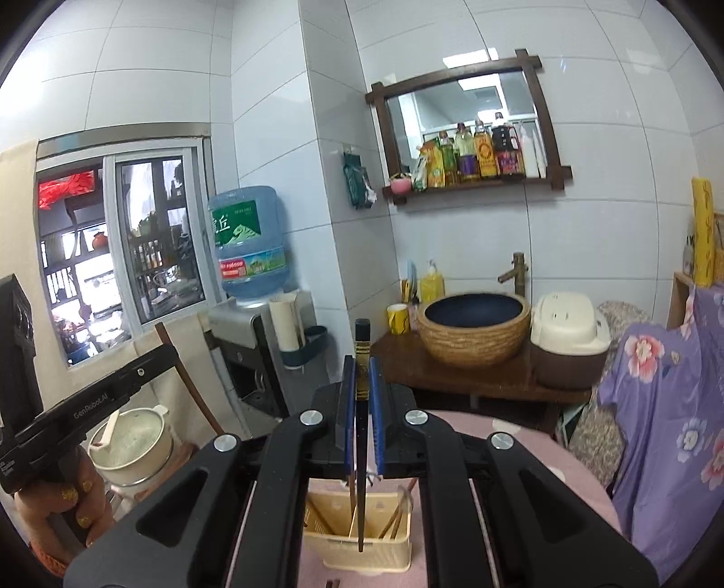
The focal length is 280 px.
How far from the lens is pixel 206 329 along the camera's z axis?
1.003 meters

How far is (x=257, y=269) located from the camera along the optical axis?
0.877 metres

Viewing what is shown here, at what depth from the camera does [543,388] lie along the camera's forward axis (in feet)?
1.933

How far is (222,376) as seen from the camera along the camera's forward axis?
1.046 meters

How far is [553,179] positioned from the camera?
737 millimetres

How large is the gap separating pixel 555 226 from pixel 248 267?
1108mm

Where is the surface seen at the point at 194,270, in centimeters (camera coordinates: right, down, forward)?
(-70.5, -9.7, 102.9)

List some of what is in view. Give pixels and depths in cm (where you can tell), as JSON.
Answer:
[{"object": "cream utensil holder", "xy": [357, 533]}, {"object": "basin", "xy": [473, 327]}, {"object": "tap", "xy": [516, 271], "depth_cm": 88.2}, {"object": "pink-covered table", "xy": [534, 447]}, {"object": "rice cooker", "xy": [567, 339], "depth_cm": 50.3}]

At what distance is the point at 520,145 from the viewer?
0.742 metres

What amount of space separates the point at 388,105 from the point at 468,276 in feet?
2.710

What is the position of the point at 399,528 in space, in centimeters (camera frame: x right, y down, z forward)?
(4.6, 28.1, 24.1)

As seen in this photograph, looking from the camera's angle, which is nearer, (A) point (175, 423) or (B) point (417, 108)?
(A) point (175, 423)

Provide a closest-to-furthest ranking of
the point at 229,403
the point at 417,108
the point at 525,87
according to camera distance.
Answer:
1. the point at 525,87
2. the point at 417,108
3. the point at 229,403

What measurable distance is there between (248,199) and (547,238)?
1072 mm

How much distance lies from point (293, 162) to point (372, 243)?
438 millimetres

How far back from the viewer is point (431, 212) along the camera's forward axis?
1.098m

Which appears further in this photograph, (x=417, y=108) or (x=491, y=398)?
(x=417, y=108)

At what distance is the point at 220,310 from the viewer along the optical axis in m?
0.943
